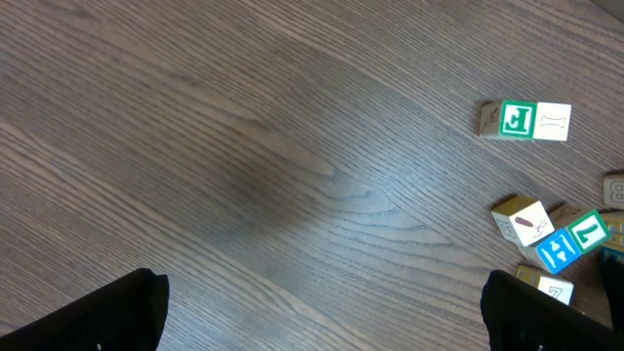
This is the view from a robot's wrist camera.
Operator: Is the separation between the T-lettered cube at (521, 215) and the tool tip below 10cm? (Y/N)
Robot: N
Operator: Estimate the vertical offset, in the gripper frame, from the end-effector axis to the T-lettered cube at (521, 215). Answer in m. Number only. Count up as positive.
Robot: -0.077
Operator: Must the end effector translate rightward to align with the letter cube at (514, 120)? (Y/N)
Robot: Y
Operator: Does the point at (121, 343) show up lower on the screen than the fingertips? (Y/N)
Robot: Y
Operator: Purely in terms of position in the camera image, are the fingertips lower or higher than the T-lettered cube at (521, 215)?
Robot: lower
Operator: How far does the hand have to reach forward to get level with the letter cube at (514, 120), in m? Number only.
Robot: 0.187
